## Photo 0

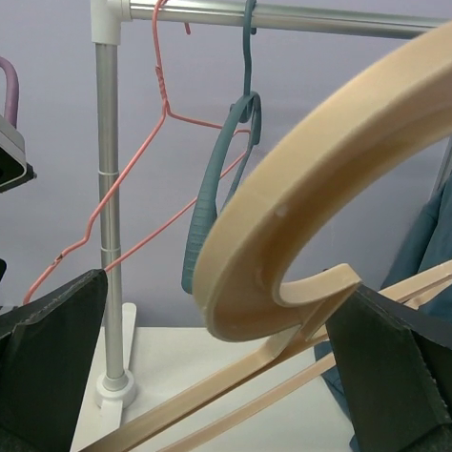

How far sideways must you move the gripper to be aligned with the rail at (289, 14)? 6.9 centimeters right.
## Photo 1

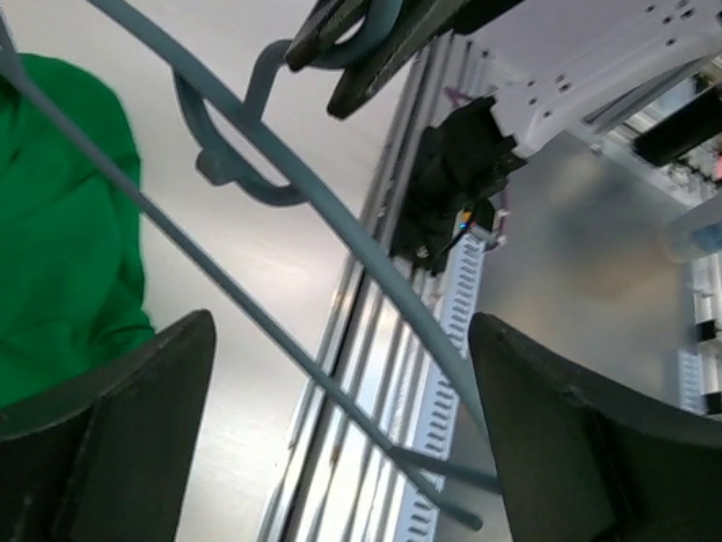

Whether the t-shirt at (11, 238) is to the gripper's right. No.
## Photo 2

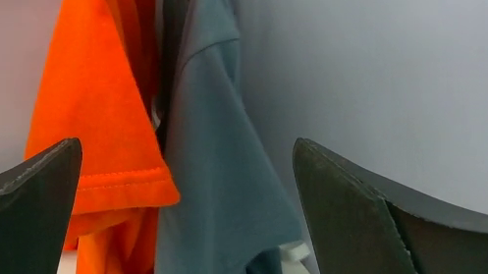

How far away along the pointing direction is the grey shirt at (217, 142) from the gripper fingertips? ~4.2 centimeters.
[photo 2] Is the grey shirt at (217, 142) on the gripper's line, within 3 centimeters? No.
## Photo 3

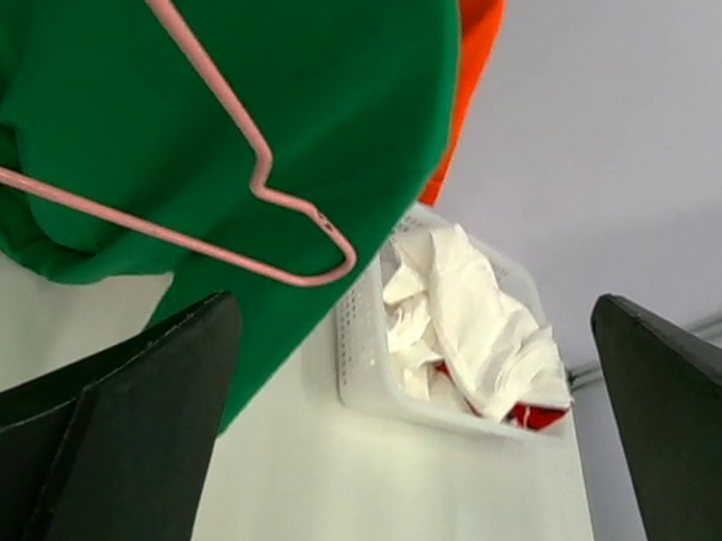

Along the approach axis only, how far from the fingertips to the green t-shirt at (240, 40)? ~13.0 centimeters.
